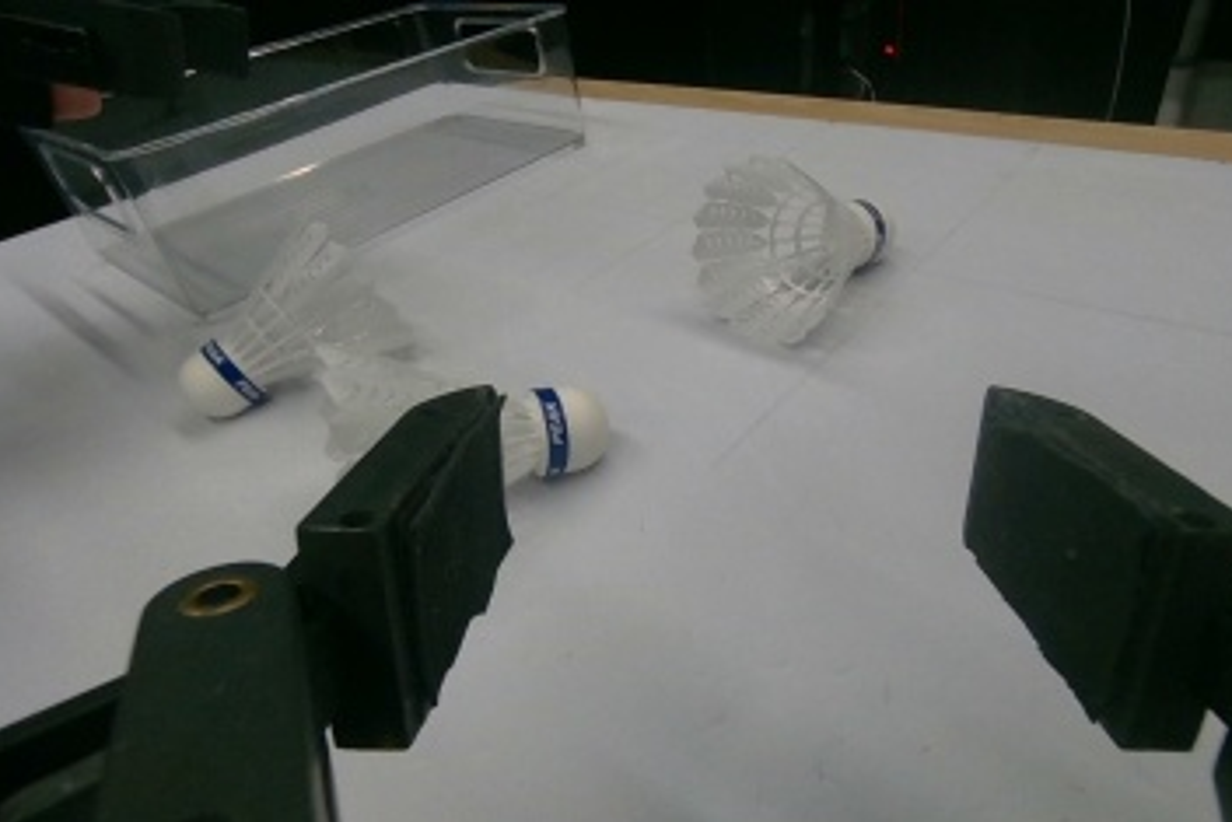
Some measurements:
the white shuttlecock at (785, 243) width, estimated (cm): 6.0
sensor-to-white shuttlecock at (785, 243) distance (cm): 27.0
